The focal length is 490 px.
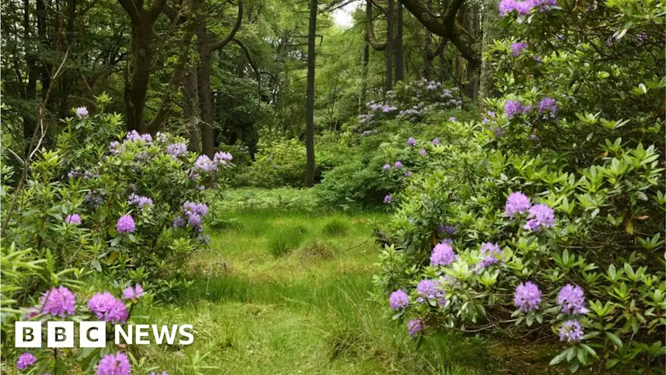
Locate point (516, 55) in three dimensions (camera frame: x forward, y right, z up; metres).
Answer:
(2.39, 0.89, 0.64)

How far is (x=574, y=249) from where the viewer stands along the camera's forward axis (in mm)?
1944

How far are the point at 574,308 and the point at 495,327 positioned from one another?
68cm

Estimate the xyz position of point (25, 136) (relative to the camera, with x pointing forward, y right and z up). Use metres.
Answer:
(7.86, -4.92, 0.82)

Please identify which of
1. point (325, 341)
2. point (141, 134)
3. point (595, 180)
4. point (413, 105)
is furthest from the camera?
point (413, 105)

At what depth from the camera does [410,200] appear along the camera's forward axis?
10.3ft

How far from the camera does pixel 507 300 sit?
1.99 m

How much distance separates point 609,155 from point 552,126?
286mm

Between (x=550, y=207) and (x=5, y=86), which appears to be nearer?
(x=550, y=207)

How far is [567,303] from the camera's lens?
1632mm

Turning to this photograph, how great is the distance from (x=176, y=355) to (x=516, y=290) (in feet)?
5.50

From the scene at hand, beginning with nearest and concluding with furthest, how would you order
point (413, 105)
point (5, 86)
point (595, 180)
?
point (595, 180) → point (5, 86) → point (413, 105)

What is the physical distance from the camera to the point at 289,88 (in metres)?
21.5

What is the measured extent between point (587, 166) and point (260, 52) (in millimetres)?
18448

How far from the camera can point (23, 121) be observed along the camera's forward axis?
25.2ft

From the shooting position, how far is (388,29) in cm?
1282

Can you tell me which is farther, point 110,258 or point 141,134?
point 141,134

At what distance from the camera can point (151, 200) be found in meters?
3.34

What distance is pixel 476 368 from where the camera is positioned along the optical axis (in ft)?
7.68

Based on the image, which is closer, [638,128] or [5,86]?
[638,128]

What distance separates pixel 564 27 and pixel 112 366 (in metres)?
2.26

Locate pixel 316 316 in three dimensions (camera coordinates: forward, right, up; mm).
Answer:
(3039, -101, -799)

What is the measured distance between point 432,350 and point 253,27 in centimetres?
1258
